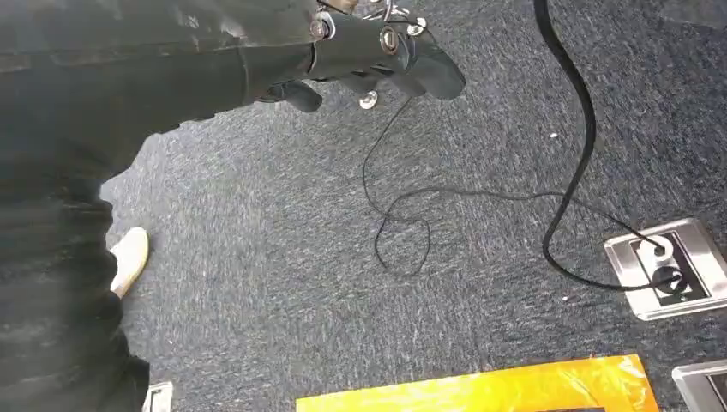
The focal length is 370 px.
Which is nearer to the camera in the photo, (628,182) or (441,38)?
(628,182)

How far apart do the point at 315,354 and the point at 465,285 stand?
35.8cm

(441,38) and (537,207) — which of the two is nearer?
(537,207)

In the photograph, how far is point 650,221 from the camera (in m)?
0.544

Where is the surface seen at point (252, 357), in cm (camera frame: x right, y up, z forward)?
(-26.5, -36.0, 89.3)

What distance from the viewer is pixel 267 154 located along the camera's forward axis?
3.695 ft

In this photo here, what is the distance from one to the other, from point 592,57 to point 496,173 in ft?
0.888

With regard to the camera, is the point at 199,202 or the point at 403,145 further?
the point at 199,202

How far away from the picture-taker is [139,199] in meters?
1.520

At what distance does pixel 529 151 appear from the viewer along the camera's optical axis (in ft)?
2.238

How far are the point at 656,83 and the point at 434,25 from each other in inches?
19.73

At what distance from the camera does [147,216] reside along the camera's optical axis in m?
1.429

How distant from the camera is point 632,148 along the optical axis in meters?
0.589

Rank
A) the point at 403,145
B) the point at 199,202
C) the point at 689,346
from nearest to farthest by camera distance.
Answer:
the point at 689,346 → the point at 403,145 → the point at 199,202

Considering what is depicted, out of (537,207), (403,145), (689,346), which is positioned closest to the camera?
(689,346)

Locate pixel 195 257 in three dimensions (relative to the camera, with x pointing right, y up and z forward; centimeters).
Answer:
(-52.8, -15.5, 116.9)

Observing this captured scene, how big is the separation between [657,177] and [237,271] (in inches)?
37.40

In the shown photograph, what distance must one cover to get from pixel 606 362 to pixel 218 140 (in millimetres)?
1253

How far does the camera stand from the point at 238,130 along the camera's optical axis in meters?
1.258

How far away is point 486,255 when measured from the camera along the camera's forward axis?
66.2 centimetres

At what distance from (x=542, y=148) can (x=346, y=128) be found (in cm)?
48.5

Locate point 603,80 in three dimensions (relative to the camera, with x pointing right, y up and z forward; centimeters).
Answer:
(42.4, 22.5, 65.0)

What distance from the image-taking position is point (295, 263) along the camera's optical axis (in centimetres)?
91.7
